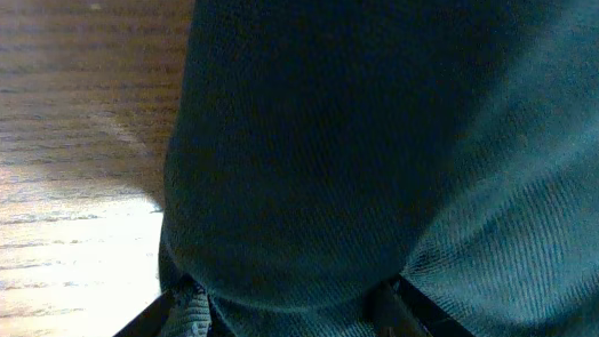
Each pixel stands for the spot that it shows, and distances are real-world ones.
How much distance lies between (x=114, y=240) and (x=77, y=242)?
0.034 feet

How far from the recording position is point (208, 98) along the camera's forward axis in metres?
0.094

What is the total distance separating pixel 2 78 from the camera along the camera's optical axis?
8.6cm

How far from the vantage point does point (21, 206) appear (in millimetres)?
99

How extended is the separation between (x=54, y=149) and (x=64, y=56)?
25mm

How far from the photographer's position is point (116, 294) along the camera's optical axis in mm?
118

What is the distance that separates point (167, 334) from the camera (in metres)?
0.067

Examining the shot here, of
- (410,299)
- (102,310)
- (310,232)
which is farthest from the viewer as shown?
(102,310)

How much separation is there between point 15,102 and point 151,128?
0.032m

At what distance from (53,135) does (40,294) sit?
5.2 cm

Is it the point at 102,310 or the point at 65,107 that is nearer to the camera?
the point at 65,107

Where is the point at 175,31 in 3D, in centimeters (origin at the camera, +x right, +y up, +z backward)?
(-3.2, 3.5, -9.3)

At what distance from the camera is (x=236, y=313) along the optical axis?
93mm

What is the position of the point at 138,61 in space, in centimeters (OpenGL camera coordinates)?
(-4.1, 2.8, -9.3)

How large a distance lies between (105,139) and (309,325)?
0.237ft

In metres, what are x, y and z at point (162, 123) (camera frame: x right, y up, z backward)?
(-0.038, 0.012, -0.101)

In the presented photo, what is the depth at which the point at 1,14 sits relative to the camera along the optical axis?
81mm

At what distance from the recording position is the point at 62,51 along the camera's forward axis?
3.44 inches

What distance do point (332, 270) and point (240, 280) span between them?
0.075ft

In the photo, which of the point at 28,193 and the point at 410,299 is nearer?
the point at 410,299

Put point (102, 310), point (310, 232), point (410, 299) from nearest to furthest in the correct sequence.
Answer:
1. point (410, 299)
2. point (310, 232)
3. point (102, 310)

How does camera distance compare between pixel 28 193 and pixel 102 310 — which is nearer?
pixel 28 193

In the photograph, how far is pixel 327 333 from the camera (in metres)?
0.096
